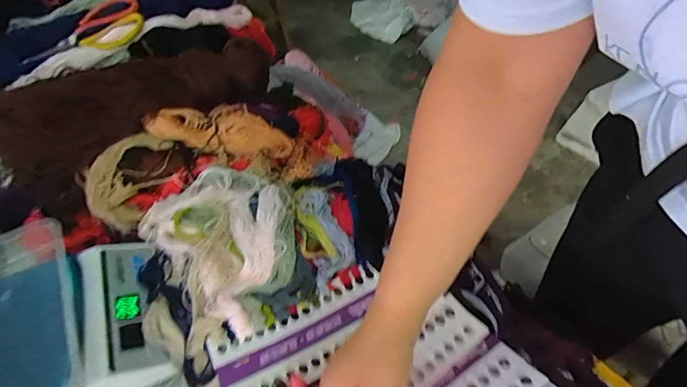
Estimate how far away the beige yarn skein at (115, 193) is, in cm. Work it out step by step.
Opposite edges: (149, 135), (97, 218)
Physical size ≈ 14.3 cm
Size in the image = sqrt((149 - 97)^2 + (218 - 135)^2) = 98 px
Focal length ≈ 430 px
Distance from the camera = focal length * physical size / size in the image = 430 * 14.3 / 98 = 62.7 cm
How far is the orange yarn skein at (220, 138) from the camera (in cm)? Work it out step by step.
Opposite edges: (147, 115), (312, 172)
Physical size ≈ 26.8 cm
Size in the image = sqrt((312 - 147)^2 + (172 - 115)^2) = 175 px
Distance from the camera = focal length * physical size / size in the image = 430 * 26.8 / 175 = 65.9 cm
